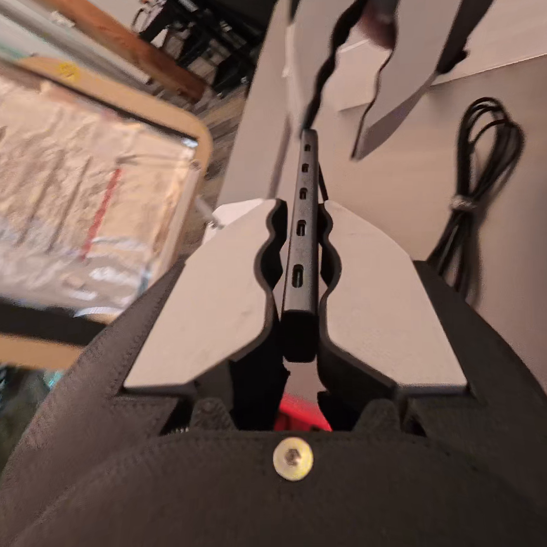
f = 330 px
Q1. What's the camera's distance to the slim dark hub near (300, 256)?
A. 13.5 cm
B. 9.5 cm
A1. B

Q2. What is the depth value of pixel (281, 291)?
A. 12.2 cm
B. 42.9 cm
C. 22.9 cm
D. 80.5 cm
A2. B

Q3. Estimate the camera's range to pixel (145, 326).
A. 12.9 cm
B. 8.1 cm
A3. B

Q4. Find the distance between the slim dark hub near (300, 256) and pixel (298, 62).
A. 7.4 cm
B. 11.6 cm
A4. B

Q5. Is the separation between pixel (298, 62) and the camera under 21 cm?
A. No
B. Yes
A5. B

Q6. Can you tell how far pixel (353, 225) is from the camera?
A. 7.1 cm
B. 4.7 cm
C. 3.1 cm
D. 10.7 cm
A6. D

